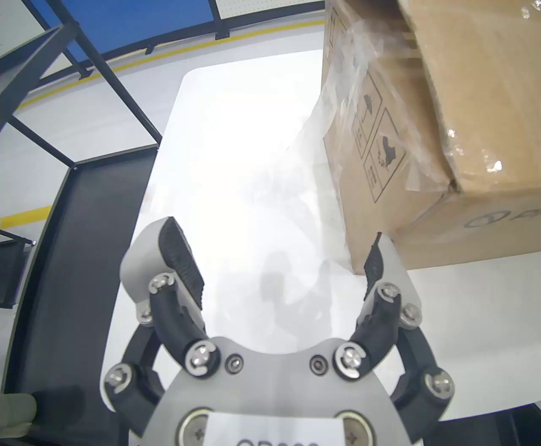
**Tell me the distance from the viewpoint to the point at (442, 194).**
7.7cm.

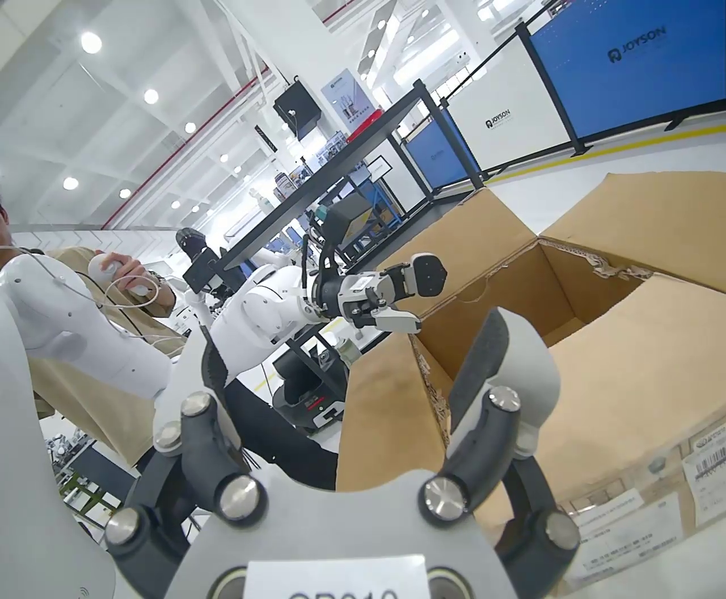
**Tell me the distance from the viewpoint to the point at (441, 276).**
35.5cm.

